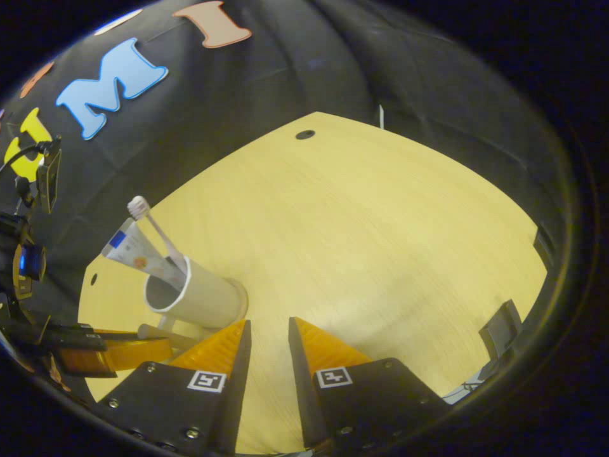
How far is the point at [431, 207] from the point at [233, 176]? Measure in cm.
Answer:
Roughly 44.8 cm.
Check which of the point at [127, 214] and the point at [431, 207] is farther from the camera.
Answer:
The point at [127, 214].
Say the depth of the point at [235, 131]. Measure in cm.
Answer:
Roughly 53.9 cm.
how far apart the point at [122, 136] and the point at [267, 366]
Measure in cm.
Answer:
Roughly 69.8 cm.
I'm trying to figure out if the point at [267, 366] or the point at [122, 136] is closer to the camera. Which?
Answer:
The point at [267, 366].
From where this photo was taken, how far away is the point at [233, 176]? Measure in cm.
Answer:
Roughly 48.2 cm.
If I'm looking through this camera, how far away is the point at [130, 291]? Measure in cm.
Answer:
Roughly 32.7 cm.
